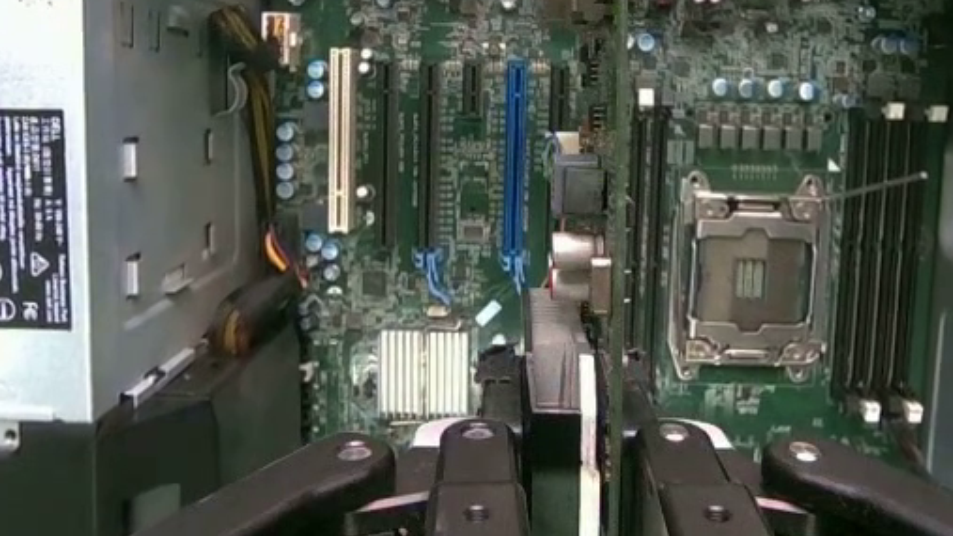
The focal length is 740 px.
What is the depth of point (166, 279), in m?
0.27
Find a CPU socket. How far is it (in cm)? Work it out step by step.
Pixel: (750, 254)
Opposite edges: (746, 365), (751, 194)
Size in pixels = √((751 − 746)² + (365 − 194)²) = 171 px
Real size ≈ 8.4 cm
Distance from the camera = focal length × real size ÷ size in pixels = 740 × 8.4 ÷ 171 = 36.4 cm
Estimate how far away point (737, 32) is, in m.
0.35
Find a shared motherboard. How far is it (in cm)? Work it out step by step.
Pixel: (737, 132)
Opposite edges: (276, 179), (936, 197)
Size in pixels = √((936 − 276)² + (197 − 179)²) = 660 px
Real size ≈ 31.8 cm
Distance from the camera = focal length × real size ÷ size in pixels = 740 × 31.8 ÷ 660 = 35.7 cm
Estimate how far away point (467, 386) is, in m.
0.36
